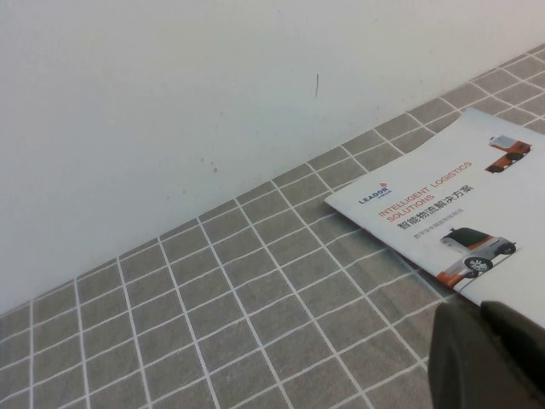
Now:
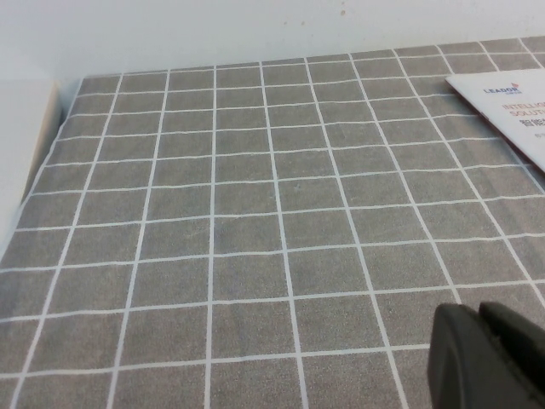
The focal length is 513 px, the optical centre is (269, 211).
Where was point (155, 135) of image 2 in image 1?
[81, 365]
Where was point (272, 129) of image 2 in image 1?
[188, 313]
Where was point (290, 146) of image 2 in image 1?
[210, 327]
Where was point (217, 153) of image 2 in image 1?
[145, 364]
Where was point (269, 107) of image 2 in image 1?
[180, 287]
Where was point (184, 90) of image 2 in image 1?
[95, 298]
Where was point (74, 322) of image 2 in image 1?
out of view
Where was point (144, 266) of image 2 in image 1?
out of view
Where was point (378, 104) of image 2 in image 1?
[275, 247]
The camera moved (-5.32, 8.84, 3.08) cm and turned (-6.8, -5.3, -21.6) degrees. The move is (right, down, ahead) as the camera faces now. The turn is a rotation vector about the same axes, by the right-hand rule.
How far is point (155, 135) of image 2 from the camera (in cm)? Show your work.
In image 1: (81, 365)
Lens distortion: small
Corrected for the turn = (81, 365) rotated by (6.8, 5.3, 21.6) degrees = (106, 232)
Parallax in y = 232 - 135 = 97 px
Pixels from centre = 232 - 211 = 21 px
Depth = (focal length × move down - pixels from centre × move ahead) / parallax = (513 × 8.84 - 21 × 3.08) / 97 = (4534.92 - 64.68) / 97 = 4470.24 / 97 = 46.1 cm
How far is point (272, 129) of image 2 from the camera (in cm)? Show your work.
In image 1: (188, 313)
Lens distortion: small
Corrected for the turn = (188, 313) rotated by (6.8, 5.3, 21.6) degrees = (216, 224)
Parallax in y = 224 - 129 = 95 px
Pixels from centre = 224 - 211 = 13 px
Depth = (focal length × move down - pixels from centre × move ahead) / parallax = (513 × 8.84 - 13 × 3.08) / 95 = (4534.92 - 40.04) / 95 = 4494.88 / 95 = 47.3 cm
